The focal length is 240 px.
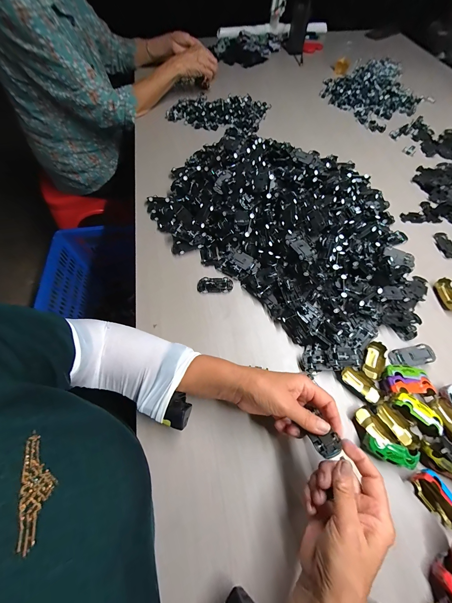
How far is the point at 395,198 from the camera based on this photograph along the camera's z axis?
1.900ft

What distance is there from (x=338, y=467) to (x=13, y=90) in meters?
1.247

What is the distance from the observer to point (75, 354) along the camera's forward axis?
28.9 cm

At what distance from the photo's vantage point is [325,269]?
442 millimetres

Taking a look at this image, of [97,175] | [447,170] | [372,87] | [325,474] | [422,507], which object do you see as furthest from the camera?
[97,175]

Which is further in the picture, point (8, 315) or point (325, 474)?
point (325, 474)

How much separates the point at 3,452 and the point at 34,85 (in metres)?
1.103

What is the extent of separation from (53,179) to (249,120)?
83.1cm

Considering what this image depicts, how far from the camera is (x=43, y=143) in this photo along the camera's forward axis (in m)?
0.900

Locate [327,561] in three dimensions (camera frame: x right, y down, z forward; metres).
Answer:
(0.093, 0.239, 0.221)

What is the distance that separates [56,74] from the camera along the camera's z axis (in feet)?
2.604

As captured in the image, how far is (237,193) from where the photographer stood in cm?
51.8

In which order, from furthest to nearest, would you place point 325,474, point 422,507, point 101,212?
point 101,212 → point 422,507 → point 325,474

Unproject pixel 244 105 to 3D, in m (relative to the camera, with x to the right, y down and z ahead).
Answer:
(0.058, -0.613, 0.752)

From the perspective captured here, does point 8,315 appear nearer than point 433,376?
Yes

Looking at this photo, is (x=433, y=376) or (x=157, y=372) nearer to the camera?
(x=157, y=372)

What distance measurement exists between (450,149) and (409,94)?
1.049ft

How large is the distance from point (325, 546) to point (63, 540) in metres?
0.225

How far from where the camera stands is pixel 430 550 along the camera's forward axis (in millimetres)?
293

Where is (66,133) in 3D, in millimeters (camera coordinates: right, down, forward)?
(-597, -630, 901)

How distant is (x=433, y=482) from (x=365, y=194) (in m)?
0.538

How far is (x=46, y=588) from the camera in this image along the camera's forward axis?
0.148 m

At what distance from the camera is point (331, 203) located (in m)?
0.497
